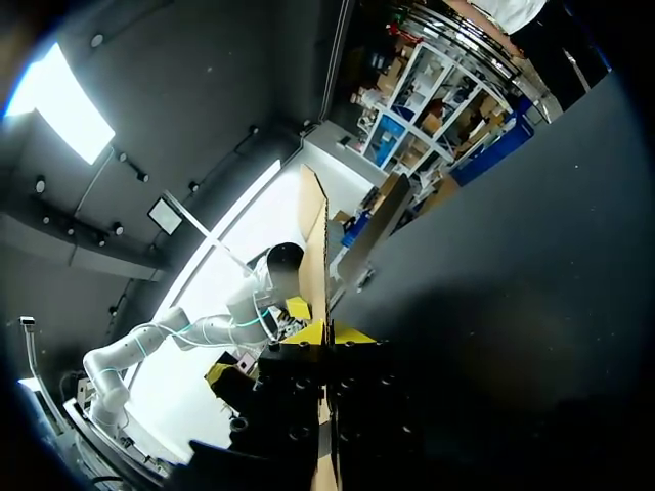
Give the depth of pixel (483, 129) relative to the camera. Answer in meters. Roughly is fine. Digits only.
1.7
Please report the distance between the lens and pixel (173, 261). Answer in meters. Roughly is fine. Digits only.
3.0
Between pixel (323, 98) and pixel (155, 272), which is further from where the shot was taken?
pixel (323, 98)
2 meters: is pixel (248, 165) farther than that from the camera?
Yes.
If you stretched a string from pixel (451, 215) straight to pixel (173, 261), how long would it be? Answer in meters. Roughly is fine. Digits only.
4.0
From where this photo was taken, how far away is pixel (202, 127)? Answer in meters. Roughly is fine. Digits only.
2.3
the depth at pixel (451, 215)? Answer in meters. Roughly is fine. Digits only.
0.4
